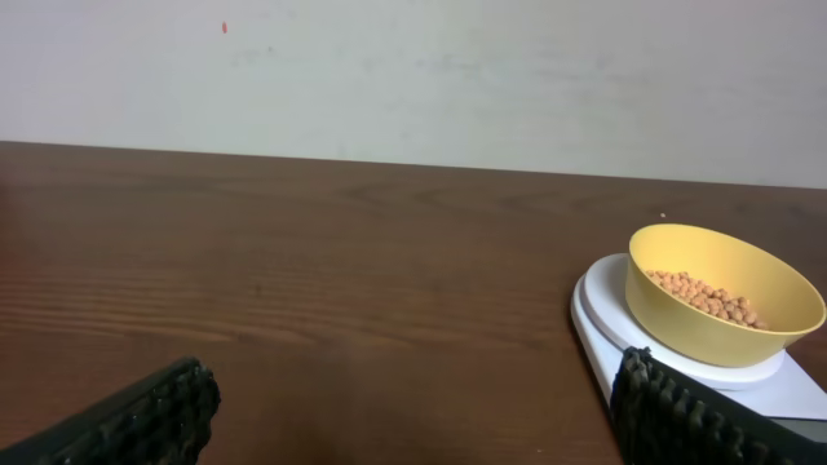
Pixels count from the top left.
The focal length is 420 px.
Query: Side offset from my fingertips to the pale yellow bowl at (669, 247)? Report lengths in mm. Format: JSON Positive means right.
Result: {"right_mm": 206}
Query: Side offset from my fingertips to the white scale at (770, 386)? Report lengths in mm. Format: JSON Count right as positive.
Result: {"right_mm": 238}
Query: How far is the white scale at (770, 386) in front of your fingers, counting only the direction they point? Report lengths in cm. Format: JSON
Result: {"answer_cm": 14}
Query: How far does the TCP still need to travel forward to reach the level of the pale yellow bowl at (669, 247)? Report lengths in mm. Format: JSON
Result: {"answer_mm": 231}
